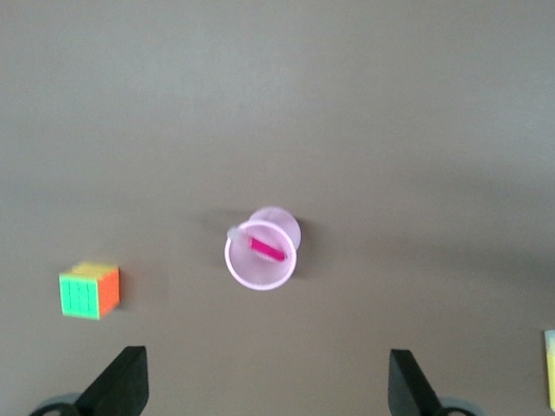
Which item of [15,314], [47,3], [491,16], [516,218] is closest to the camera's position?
[491,16]

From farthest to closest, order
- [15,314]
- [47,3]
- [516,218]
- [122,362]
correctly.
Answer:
[15,314]
[47,3]
[516,218]
[122,362]

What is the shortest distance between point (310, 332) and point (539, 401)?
36.0 cm

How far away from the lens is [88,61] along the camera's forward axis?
0.592 meters

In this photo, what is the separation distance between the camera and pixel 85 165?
2.056 feet

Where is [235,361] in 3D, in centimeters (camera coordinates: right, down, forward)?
(-6.7, 24.7, 65.5)

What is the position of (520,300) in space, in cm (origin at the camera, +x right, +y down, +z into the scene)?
(34.7, 13.1, 56.5)

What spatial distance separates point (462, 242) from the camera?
0.562 metres

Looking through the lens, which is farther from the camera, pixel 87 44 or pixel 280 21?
pixel 87 44

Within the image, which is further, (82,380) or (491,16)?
(82,380)

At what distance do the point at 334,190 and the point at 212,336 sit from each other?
0.303 m

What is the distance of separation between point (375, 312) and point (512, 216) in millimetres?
233

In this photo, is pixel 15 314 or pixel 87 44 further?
pixel 15 314

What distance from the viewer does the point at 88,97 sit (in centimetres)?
60.4

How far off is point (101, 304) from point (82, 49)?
1.202 ft

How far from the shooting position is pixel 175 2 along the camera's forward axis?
0.557 metres

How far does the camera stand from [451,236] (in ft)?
1.846

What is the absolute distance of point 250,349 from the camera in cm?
64.7

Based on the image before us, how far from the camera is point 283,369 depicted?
0.644 metres

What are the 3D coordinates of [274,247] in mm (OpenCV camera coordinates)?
(-3, 57, 593)

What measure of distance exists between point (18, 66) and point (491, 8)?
64.9cm

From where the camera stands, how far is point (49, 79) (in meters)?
0.607

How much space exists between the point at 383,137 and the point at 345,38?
0.137 metres
